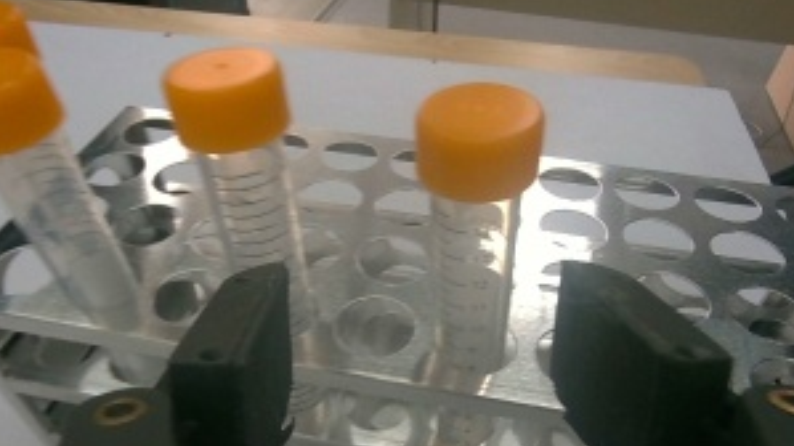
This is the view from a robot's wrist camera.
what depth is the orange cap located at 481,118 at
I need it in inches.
around 3.5 in
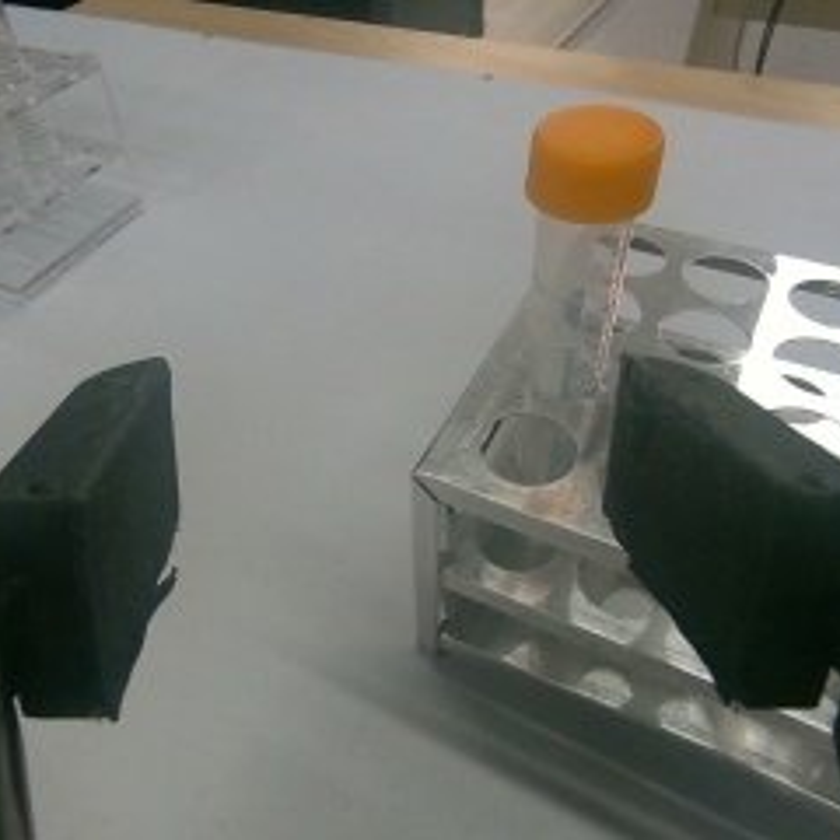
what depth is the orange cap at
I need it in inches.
around 4.7 in
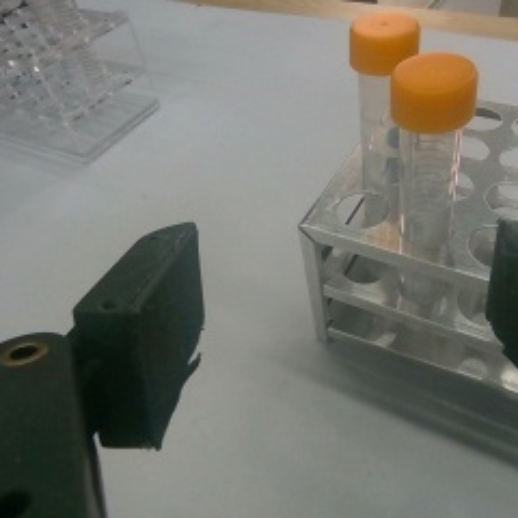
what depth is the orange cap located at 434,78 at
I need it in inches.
around 4.4 in
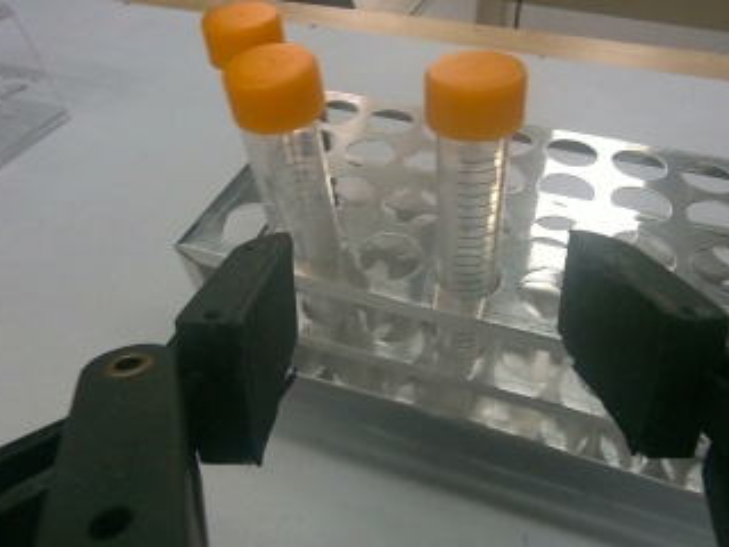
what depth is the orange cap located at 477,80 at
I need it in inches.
around 3.8 in
